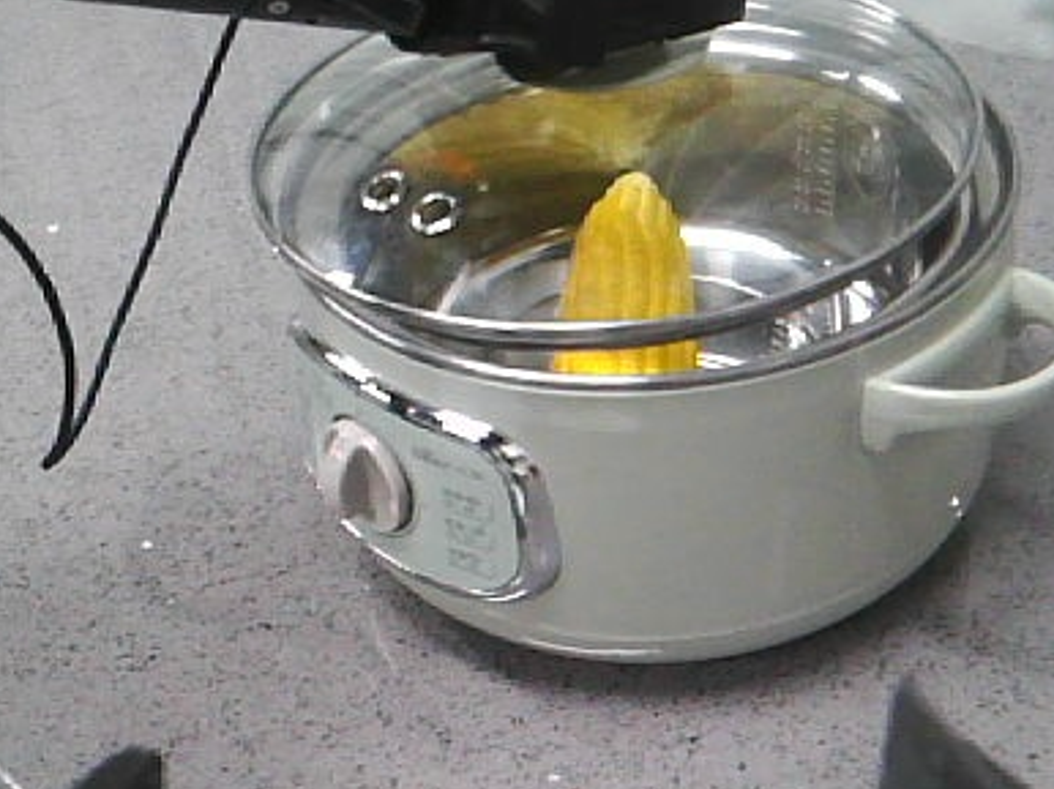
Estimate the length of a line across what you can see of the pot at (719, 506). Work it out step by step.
Actual size ≈ 22.1 cm
Edge pixels: (305, 386), (1030, 271)
Size in the image = sqrt((1030 - 305)^2 + (386 - 271)^2) = 734 px
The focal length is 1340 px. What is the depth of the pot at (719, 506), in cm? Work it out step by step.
Distance from the camera = focal length * actual size / size in the image = 1340 * 22.1 / 734 = 40.3 cm
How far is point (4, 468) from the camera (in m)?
0.573
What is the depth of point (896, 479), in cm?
39.8
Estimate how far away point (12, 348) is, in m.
0.640
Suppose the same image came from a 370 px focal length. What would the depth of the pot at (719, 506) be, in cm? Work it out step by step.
Distance from the camera = focal length * actual size / size in the image = 370 * 22.1 / 734 = 11.1 cm
